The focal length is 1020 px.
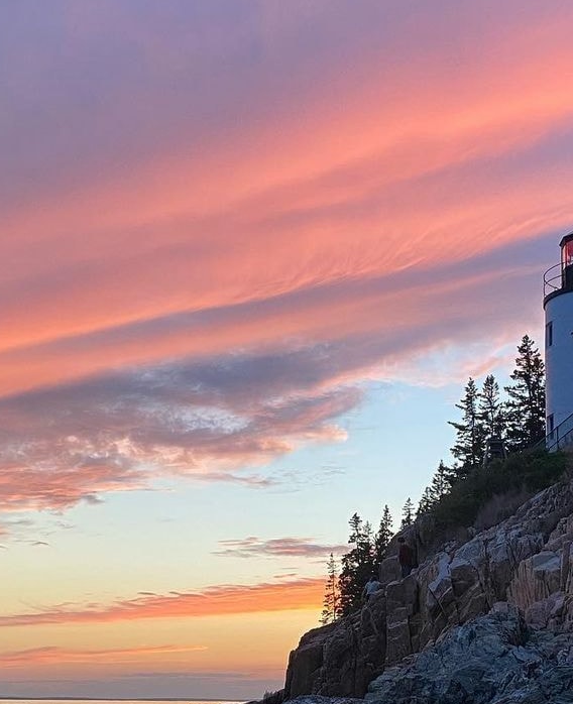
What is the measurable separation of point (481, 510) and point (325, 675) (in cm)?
1151

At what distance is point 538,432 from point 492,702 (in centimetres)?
6487

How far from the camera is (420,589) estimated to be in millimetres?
45962

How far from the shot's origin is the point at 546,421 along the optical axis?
6237 cm

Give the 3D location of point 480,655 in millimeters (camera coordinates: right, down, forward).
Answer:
(3079, 4811, 15664)

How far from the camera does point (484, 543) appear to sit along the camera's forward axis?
140 feet

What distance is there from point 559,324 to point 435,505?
41.7 ft

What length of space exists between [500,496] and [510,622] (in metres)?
34.7

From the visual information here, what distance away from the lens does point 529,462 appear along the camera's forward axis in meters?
51.6

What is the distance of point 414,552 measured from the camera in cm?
5596

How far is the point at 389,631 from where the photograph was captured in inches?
1821

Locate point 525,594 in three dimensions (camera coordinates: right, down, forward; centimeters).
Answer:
(848, 863, 3517)

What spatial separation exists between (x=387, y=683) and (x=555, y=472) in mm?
35251

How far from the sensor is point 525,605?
114ft

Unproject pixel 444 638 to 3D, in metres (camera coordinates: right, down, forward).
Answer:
(2.74, 4.99, 17.23)

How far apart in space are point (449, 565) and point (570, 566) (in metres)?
11.6

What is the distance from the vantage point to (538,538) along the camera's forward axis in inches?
1523

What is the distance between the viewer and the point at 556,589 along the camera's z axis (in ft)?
108
